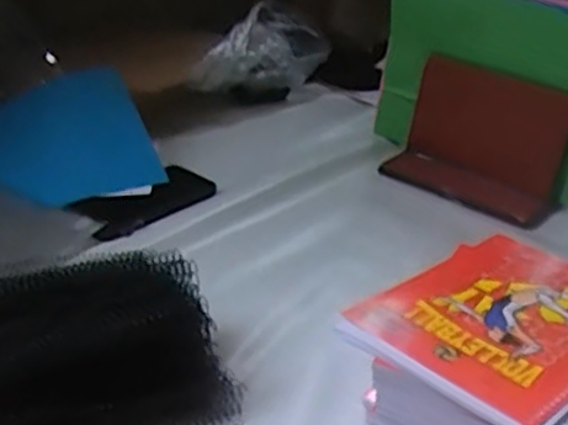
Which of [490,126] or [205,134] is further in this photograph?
[205,134]

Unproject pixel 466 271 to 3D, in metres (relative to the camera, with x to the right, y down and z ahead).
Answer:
(0.138, 0.045, 0.599)

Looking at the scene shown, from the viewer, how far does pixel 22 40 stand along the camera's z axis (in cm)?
123.6

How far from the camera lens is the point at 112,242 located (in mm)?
797

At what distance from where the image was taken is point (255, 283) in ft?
2.498

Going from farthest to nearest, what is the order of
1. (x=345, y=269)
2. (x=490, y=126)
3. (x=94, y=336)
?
(x=490, y=126), (x=345, y=269), (x=94, y=336)

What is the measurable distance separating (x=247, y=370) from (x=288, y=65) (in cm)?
65.0

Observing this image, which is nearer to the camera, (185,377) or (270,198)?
(185,377)

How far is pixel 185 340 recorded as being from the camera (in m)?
0.604

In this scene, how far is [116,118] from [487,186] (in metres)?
0.455

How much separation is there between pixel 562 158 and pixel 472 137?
108 mm

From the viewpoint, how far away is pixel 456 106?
97.3cm

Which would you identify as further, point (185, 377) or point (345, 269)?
point (345, 269)

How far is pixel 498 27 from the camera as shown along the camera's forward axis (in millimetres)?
906

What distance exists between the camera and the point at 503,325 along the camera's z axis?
1.765ft

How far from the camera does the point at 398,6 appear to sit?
0.968m

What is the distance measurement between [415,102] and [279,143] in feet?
0.595

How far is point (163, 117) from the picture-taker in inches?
41.79

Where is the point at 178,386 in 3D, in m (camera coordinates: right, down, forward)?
(-0.082, 0.134, 0.588)

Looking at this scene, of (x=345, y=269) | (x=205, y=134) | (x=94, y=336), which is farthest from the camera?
(x=205, y=134)

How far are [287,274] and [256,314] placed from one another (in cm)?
7.8

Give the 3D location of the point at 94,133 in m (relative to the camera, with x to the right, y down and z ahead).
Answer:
(-0.229, -0.095, 0.927)

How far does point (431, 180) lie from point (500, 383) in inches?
19.75
